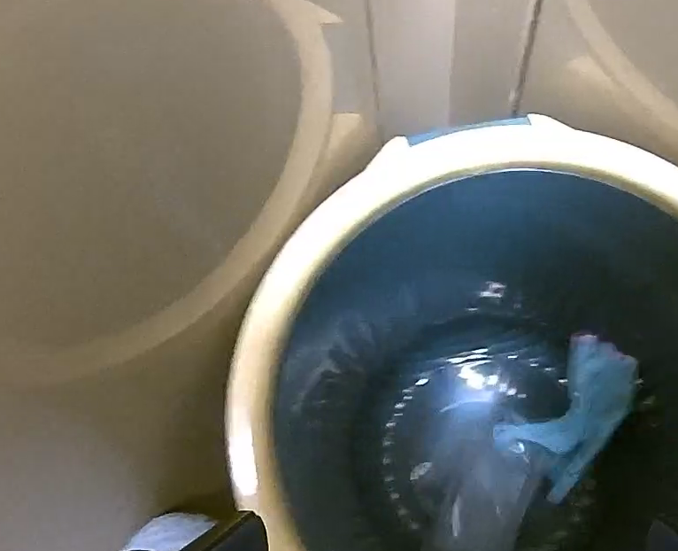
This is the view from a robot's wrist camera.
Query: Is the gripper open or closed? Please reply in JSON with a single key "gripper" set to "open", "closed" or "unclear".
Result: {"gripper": "unclear"}
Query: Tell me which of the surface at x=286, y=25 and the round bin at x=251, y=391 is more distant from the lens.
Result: The more distant is the round bin at x=251, y=391.
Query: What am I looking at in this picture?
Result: The view looks down into a round container with a dark blue inside and a cream rim, holding a crumpled light-blue item and something clear and shiny, with similar rounded rims on either side.
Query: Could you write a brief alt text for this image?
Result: Top-down view into a cream-rimmed, dark blue round bin with a crumpled light-blue item inside.
